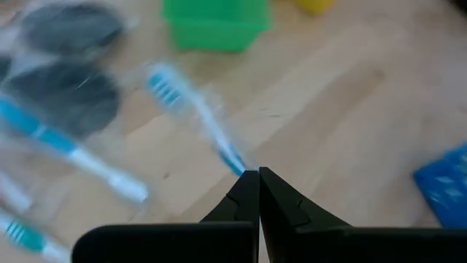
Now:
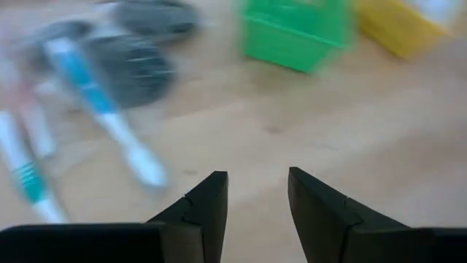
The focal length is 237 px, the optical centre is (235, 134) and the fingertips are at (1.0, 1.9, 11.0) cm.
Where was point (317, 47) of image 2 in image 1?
[246, 31]
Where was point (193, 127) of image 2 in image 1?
[153, 136]
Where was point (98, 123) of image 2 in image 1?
[65, 163]
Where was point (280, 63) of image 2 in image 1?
[214, 49]
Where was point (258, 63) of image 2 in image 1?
[193, 53]
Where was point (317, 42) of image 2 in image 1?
[244, 28]
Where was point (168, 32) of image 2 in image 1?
[95, 47]
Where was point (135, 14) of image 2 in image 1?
[51, 34]
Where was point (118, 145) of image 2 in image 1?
[94, 176]
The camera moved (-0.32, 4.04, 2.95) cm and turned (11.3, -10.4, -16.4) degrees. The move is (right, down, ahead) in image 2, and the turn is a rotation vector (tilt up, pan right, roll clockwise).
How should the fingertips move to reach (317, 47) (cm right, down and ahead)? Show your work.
Same point in image 1: (246, 31)
Lens distortion: small
Without the rotation = (246, 31) rotated by (-11.3, 10.4, 16.4) degrees = (309, 93)
Disparity in y = 93 - 47 = 46 px
Pixels from centre = 93 - 134 = -41 px
Depth = (focal length × move down - pixels from centre × move ahead) / disparity = (237 × 4.04 - (-41) × 2.95) / 46 = (957.48 - (-120.95)) / 46 = 1078.43 / 46 = 23.4 cm
Right of the camera = (x - centre x) × depth / focal length = (317 - 235) × 23.4 / 237 = 8.1 cm
Down from the camera = (y - centre y) × depth / focal length = (47 - 134) × 23.4 / 237 = -8.6 cm
Offset = (right, down, depth) - fingertips = (8.1, -8.6, 23.4) - (1.0, 1.9, 11.0) = (7.1, -10.5, 12.4) cm
Is that point where the fingertips would close? no
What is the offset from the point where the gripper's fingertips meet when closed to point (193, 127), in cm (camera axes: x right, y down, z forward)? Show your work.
Same point in image 1: (153, 136)
Lens distortion: small
Without the rotation = (153, 136) rotated by (-11.3, 10.4, 16.4) degrees = (194, 165)
Disparity in y = 165 - 127 = 38 px
Pixels from centre = 165 - 134 = 31 px
Depth = (focal length × move down - pixels from centre × move ahead) / disparity = (237 × 4.04 - 31 × 2.95) / 38 = (957.48 - 91.45) / 38 = 866.03 / 38 = 22.8 cm
Right of the camera = (x - centre x) × depth / focal length = (193 - 235) × 22.8 / 237 = -4.0 cm
Down from the camera = (y - centre y) × depth / focal length = (127 - 134) × 22.8 / 237 = -0.7 cm
Offset = (right, down, depth) - fingertips = (-4.0, -0.7, 22.8) - (1.0, 1.9, 11.0) = (-5.0, -2.6, 11.8) cm
Is that point where the fingertips would close? no
